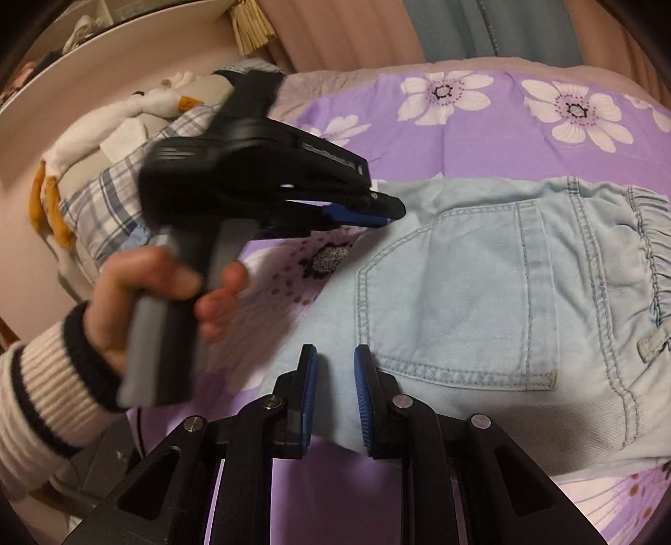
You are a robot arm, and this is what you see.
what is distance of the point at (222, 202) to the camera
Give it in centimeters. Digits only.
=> 10.5
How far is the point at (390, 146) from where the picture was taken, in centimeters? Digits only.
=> 34.4
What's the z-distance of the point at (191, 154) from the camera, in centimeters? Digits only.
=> 8.7
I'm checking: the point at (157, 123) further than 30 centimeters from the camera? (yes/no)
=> yes
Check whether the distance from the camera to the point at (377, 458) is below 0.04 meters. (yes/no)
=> no
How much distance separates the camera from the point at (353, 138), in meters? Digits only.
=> 0.451
